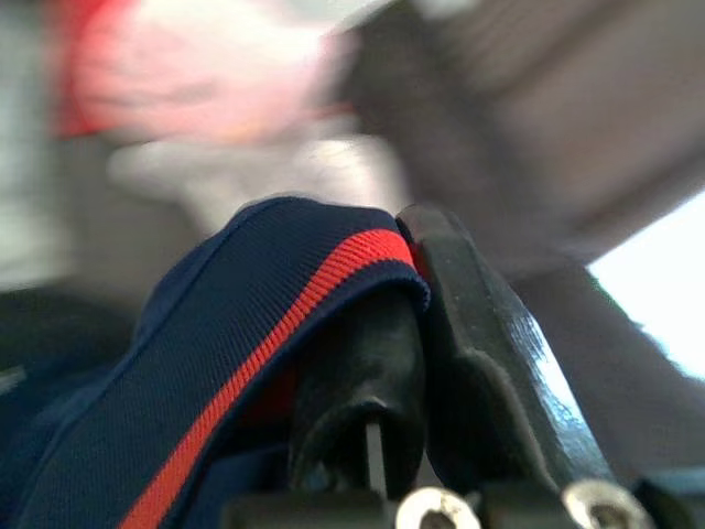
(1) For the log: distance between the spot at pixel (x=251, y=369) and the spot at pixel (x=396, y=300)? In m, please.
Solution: 0.024 m
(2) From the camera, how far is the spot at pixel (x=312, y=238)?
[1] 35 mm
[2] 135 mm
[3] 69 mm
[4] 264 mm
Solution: 3
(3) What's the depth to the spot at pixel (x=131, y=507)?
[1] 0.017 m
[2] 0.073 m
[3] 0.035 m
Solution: 2
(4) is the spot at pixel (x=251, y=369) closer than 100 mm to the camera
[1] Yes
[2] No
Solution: 1
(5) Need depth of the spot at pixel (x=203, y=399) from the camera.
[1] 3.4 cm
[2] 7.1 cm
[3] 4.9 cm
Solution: 2
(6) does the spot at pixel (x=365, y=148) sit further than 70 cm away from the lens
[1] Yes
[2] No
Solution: 1
